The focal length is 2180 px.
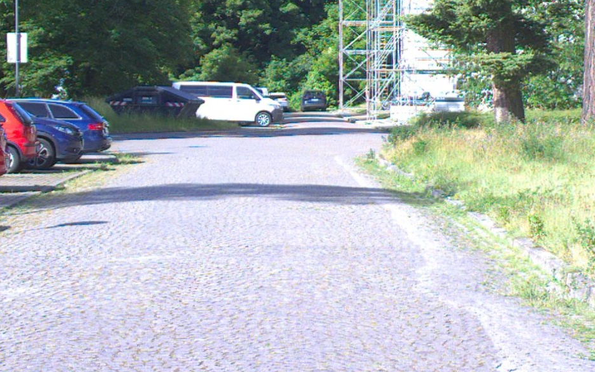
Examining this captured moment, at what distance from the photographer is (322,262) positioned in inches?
771

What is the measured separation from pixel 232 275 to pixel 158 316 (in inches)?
132

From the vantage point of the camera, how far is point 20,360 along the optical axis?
1244 centimetres

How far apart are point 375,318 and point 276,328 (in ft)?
3.56

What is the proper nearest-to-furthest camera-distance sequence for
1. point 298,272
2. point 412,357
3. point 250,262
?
1. point 412,357
2. point 298,272
3. point 250,262

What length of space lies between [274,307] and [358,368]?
3194mm

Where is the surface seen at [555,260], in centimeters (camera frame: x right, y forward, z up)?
(241, 2038, -69)

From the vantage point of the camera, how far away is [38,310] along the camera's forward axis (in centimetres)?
1554

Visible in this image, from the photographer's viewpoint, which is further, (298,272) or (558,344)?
(298,272)

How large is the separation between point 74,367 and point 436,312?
3901 mm

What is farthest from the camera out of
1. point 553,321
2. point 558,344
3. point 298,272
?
point 298,272

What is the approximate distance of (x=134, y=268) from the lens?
751 inches

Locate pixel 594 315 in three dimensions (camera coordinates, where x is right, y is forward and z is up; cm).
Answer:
(214, 1575, -93)

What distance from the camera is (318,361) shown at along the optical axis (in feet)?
40.4

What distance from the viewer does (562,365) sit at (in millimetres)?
12411

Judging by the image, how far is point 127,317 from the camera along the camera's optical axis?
14.9 meters

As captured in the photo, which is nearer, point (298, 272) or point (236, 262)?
point (298, 272)

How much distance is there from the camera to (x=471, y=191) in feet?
102

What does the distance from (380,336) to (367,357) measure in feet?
3.61

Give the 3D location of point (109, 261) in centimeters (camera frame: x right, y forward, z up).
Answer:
(-174, 2032, -69)

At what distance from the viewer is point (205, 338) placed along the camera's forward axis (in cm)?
1346

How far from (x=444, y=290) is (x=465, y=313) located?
1747mm
